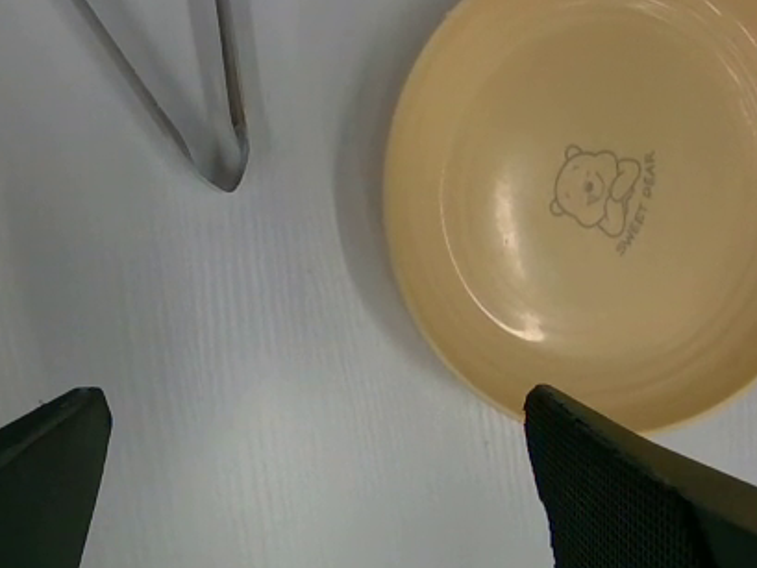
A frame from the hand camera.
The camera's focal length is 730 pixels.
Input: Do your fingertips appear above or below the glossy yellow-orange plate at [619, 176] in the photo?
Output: Below.
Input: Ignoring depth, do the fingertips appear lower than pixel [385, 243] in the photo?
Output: Yes.
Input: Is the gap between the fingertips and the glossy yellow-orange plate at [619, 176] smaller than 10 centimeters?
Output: No.
